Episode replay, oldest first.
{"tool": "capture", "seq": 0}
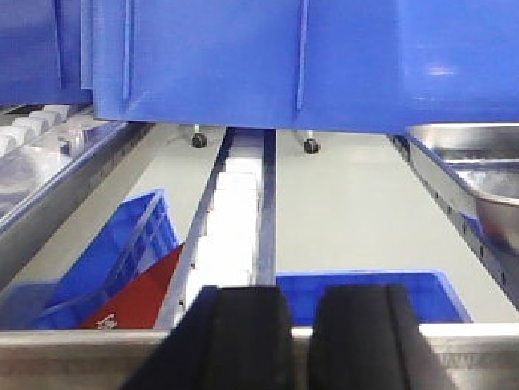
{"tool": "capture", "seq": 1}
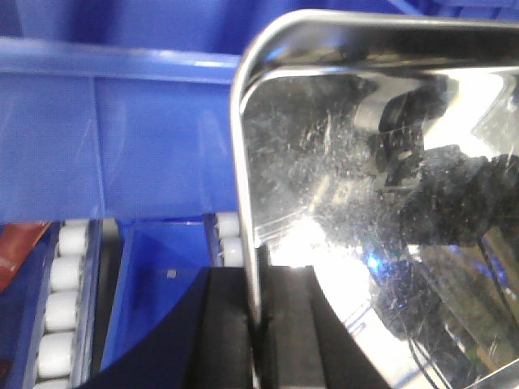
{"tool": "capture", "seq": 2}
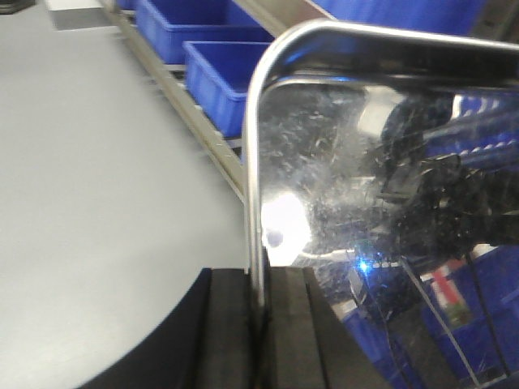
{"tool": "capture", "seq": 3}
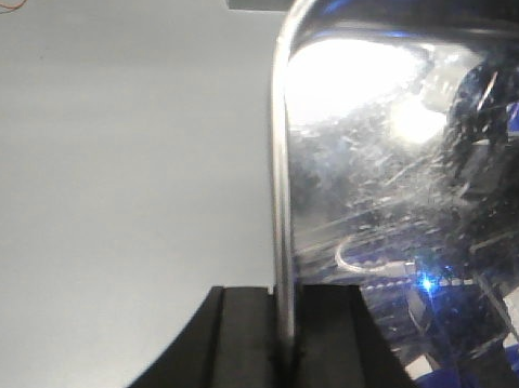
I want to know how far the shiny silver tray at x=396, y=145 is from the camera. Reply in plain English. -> The distance between the lens and the shiny silver tray at x=396, y=145 is 18.1 centimeters.
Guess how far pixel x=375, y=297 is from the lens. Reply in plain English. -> The z-distance from the camera to pixel x=375, y=297 is 18.7 centimeters.
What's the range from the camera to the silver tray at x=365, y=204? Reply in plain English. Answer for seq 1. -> The silver tray at x=365, y=204 has a depth from the camera of 18.9 centimeters.
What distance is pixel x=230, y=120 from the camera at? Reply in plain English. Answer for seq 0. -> Pixel x=230, y=120 has a depth from the camera of 44.5 centimeters.
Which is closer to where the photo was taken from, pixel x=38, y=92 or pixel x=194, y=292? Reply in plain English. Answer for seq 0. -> Looking at pixel x=38, y=92 and pixel x=194, y=292, what sits nearer the lens is pixel x=194, y=292.
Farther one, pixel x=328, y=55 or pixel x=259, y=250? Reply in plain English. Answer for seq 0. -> Of pixel x=328, y=55 and pixel x=259, y=250, the more remote from the camera is pixel x=328, y=55.
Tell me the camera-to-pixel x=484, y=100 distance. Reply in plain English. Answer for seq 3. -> The distance from the camera to pixel x=484, y=100 is 19.3 centimeters.
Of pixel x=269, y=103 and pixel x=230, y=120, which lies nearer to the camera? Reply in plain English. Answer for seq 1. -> Out of pixel x=269, y=103 and pixel x=230, y=120, closest to the camera is pixel x=230, y=120.
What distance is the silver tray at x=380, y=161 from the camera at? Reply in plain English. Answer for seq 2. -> The silver tray at x=380, y=161 appears at a camera distance of 20.2 centimeters.
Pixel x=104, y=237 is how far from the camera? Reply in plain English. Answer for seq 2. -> Pixel x=104, y=237 sits 122.1 centimeters from the camera.
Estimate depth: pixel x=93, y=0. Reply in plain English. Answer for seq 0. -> Pixel x=93, y=0 is at a depth of 41.8 centimeters.
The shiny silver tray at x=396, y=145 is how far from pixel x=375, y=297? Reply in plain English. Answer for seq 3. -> Measured point to point, pixel x=375, y=297 and the shiny silver tray at x=396, y=145 are 5.3 centimeters apart.
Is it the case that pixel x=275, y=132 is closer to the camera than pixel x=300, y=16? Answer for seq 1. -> no
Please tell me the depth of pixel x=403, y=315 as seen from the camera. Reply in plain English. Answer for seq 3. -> Along the camera's viewing axis, pixel x=403, y=315 is 19.4 centimeters out.
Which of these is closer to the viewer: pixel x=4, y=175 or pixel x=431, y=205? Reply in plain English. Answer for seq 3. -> The nearer to the camera, of pixel x=4, y=175 and pixel x=431, y=205, is pixel x=431, y=205.
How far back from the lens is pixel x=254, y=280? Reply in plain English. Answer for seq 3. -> The range from the camera to pixel x=254, y=280 is 136.7 centimeters.
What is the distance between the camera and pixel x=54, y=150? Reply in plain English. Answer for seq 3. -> Looking through the camera, pixel x=54, y=150 is about 158.0 centimeters away.
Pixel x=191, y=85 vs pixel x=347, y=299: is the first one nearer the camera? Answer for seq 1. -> no
